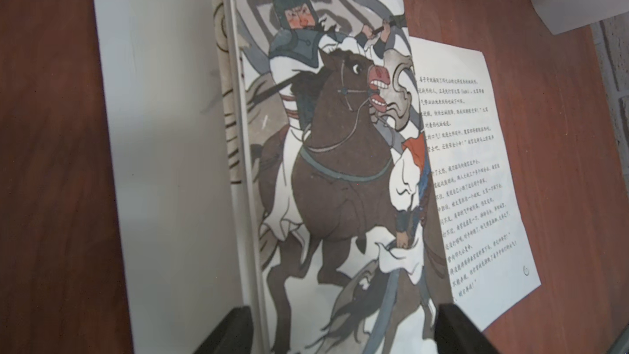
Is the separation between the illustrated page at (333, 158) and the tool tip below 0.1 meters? Yes
